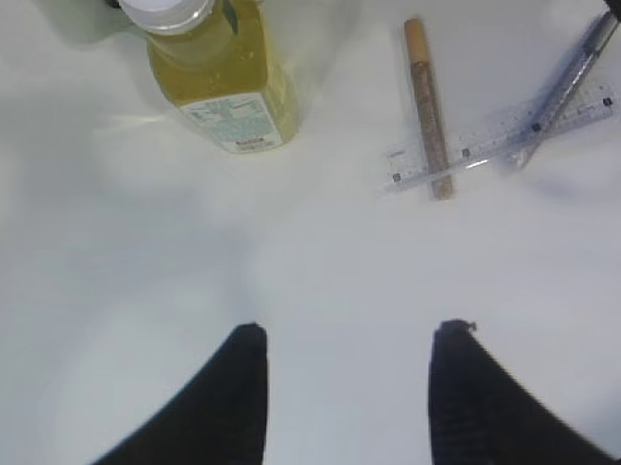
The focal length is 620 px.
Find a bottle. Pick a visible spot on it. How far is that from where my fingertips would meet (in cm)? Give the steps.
Where the fingertips would meet: at (348, 367), depth ≈ 12.0 cm
Bottle: at (216, 67), depth ≈ 30.2 cm
Forward = object depth - fingertip depth = 30.2 - 12.0 = 18.2 cm
Right of the fingertips ≈ -6.1 cm
Down from the fingertips ≈ -9.7 cm
Total distance = sqrt(forward^2 + right^2 + down^2) = sqrt(18.2^2 + (-6.1)^2 + (-9.7)^2) = 21.5 cm
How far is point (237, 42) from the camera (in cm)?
30.0
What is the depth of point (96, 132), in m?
0.453
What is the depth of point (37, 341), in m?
0.434
